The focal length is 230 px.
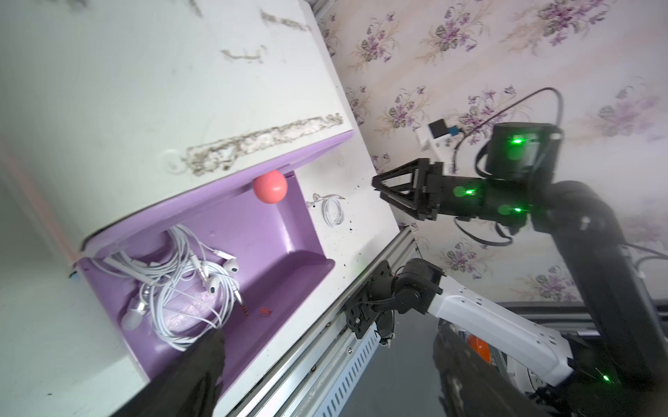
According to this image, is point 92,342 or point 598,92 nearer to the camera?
point 92,342

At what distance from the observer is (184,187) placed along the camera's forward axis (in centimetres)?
9.4

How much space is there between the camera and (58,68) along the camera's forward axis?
0.075 metres

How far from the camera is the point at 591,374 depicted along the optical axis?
32.6cm

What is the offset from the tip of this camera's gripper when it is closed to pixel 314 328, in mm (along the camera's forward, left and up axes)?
(299, 26, -144)

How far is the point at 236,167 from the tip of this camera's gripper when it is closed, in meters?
0.083

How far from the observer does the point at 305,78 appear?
17.3 centimetres

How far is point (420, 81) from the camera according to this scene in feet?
2.180

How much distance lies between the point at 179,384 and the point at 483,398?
87 millimetres

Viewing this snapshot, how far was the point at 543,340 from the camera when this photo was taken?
0.359 meters

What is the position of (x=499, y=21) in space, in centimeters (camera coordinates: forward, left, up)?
(54.2, -39.4, 40.0)

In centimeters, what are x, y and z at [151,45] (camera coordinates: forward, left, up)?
(9.7, 7.4, 6.3)

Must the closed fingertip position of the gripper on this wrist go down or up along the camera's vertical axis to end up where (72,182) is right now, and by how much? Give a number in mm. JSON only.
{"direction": "up", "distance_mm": 57}

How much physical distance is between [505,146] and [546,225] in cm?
10.4

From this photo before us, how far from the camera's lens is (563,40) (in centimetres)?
49.3

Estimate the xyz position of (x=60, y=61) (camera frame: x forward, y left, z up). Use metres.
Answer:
(0.076, 0.087, 0.044)

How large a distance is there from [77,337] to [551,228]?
50.7 centimetres

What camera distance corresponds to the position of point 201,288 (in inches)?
8.94

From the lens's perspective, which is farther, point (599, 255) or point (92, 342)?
point (599, 255)

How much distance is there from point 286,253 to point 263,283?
0.047m

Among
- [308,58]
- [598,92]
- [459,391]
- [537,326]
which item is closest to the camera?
[459,391]

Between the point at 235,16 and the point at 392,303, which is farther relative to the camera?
the point at 392,303

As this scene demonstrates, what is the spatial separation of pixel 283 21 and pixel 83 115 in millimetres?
143

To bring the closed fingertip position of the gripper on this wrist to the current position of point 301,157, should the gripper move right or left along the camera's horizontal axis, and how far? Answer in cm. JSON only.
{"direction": "left", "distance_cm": 1.9}

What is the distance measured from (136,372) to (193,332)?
0.077 metres

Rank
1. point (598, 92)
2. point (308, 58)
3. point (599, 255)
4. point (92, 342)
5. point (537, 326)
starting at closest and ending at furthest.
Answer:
point (308, 58) < point (92, 342) < point (599, 255) < point (537, 326) < point (598, 92)

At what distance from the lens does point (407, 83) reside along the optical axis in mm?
683
